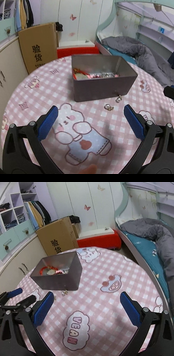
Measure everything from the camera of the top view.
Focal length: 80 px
Question: Which is closer: the pink checked tablecloth seen at (x=39, y=93), the cardboard carton seen at (x=39, y=47)?
Answer: The pink checked tablecloth is nearer the lens.

Question: Is the red bench seen at (x=77, y=51) less than 0.56m away from where the picture was taken? (Y/N)
Answer: N

Question: depth check: the grey quilt seen at (x=144, y=53) vs the dark grey open box seen at (x=101, y=85), which is farther
Answer: The grey quilt is further away.

Question: Give me the range from the camera to pixel (x=137, y=66).
Answer: About 0.893m.

Question: For this photo, is pixel (x=62, y=53) or pixel (x=63, y=86) closer to the camera?
Answer: I'd say pixel (x=63, y=86).

Question: how far away is pixel (x=97, y=16) from the camera in this shot
Answer: Depth: 1.143m.

Question: Estimate depth: pixel (x=119, y=14).
Answer: Maybe 1.138m.

Question: In this picture, how far from the camera is pixel (x=72, y=31)?
Answer: I'd say 1.292m.

